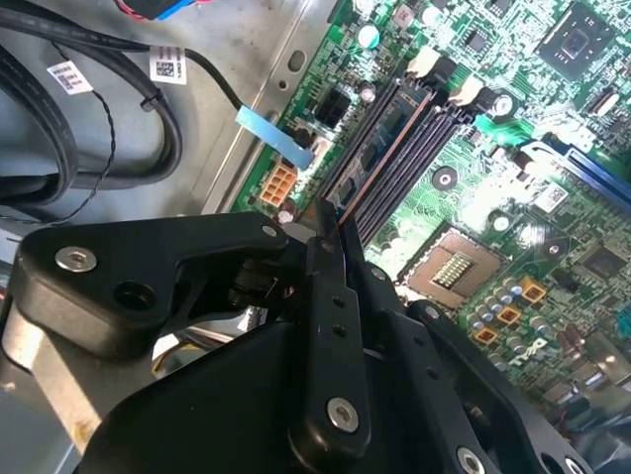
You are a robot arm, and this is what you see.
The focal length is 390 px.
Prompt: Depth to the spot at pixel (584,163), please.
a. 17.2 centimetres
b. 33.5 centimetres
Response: a

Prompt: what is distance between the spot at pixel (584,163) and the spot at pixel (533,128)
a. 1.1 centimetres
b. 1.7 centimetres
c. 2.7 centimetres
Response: c

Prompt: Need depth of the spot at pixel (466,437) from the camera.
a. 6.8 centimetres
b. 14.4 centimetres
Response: a

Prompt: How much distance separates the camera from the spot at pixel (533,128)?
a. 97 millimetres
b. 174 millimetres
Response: b

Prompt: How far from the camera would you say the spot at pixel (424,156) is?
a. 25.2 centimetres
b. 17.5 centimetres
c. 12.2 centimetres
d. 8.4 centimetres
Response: b

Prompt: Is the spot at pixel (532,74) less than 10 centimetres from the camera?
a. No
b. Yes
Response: a

